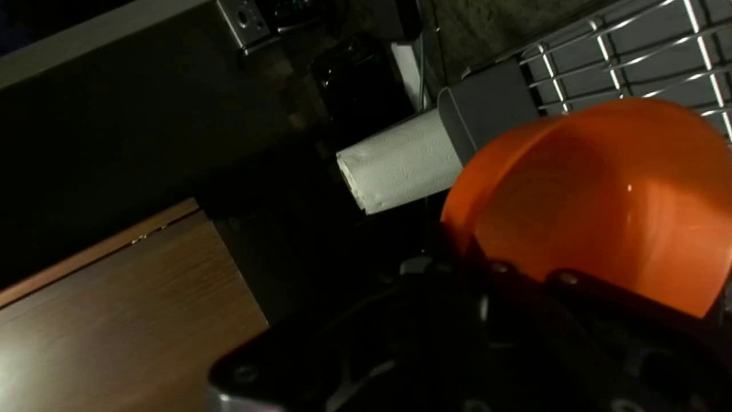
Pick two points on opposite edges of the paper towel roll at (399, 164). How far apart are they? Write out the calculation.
Actual span ≈ 13.3 cm
Edges: (384, 130), (415, 199)
Span in pixels = √((415 − 384)² + (199 − 130)²) = 76 px
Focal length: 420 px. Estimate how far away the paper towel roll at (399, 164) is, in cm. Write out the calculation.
Depth = focal length × actual span ÷ span in pixels = 420 × 13.3 ÷ 76 = 73.5 cm
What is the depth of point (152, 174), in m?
1.535
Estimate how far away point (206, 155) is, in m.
1.569
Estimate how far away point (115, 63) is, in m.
1.484
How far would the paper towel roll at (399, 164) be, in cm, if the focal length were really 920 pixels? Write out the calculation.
Depth = focal length × actual span ÷ span in pixels = 920 × 13.3 ÷ 76 = 161.0 cm
